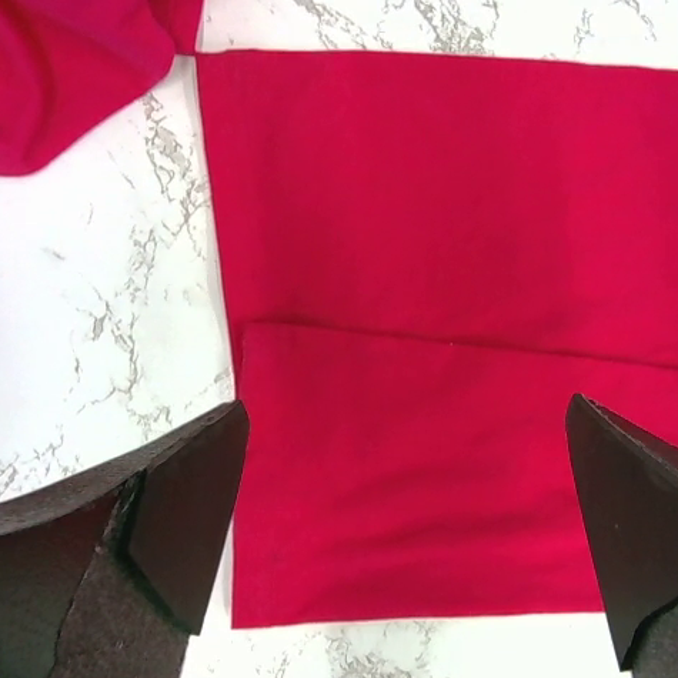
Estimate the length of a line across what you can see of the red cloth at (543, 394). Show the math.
Physical size ≈ 29.6 cm
Edge pixels: (527, 62), (554, 609)
Apparent size = sqrt((554 - 527)^2 + (609 - 62)^2) = 548 px
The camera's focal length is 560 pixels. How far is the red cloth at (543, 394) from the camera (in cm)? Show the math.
Depth = focal length * physical size / apparent size = 560 * 29.6 / 548 = 30.2 cm
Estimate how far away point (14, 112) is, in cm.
25.6
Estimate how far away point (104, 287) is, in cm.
27.3
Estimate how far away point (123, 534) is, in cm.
8.6
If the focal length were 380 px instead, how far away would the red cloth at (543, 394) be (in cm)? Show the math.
Depth = focal length * physical size / apparent size = 380 * 29.6 / 548 = 20.5 cm
